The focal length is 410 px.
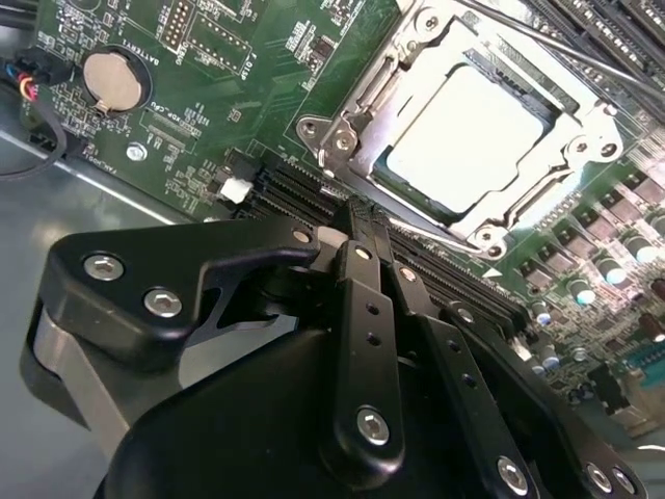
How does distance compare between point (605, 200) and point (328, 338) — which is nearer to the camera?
point (328, 338)

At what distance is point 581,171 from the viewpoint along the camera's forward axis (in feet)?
0.505

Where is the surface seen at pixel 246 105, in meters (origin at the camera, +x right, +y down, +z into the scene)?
(-0.030, -0.051, 0.149)

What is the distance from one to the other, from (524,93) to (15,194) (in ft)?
0.578

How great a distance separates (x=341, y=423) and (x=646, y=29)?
0.148 metres

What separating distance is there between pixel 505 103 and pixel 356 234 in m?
0.065

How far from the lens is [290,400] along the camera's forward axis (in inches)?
2.71

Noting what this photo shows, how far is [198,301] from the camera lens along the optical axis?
0.244 feet

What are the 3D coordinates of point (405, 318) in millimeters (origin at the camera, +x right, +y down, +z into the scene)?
(19, 18, 104)

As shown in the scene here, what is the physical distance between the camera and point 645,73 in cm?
13.2

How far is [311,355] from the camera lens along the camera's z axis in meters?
0.081

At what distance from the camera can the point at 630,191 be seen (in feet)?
0.501

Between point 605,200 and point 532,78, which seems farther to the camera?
point 605,200

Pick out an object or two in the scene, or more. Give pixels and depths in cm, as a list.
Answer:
- green board [207, 94]: 14.7 cm
- cpu cover [358, 104]: 14.0 cm

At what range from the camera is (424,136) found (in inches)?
5.63

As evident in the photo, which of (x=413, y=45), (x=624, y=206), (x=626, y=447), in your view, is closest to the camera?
(x=413, y=45)

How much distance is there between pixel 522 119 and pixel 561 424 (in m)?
0.096

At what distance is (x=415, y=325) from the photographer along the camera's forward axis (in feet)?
0.329
